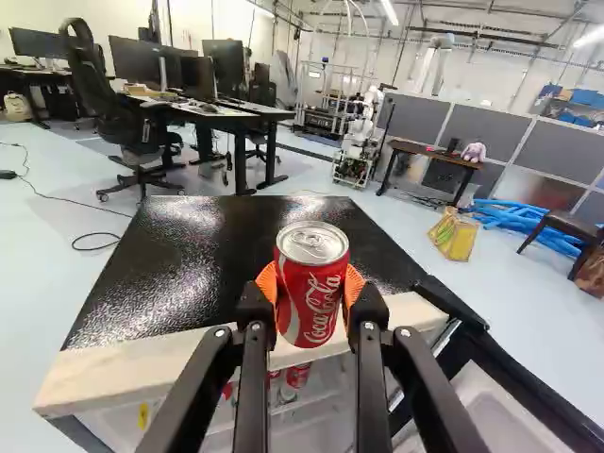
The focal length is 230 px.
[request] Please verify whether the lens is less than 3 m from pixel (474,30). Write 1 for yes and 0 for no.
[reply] 0
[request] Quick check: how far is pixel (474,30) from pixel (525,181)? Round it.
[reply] About 5.3 m.
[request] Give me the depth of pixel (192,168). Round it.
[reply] Looks like 2.8 m.
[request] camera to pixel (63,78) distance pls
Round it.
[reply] It's roughly 3.1 m from the lens.
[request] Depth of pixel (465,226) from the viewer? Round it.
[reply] Its depth is about 1.8 m.
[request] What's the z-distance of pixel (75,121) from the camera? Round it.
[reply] The camera is 3.7 m from pixel (75,121).
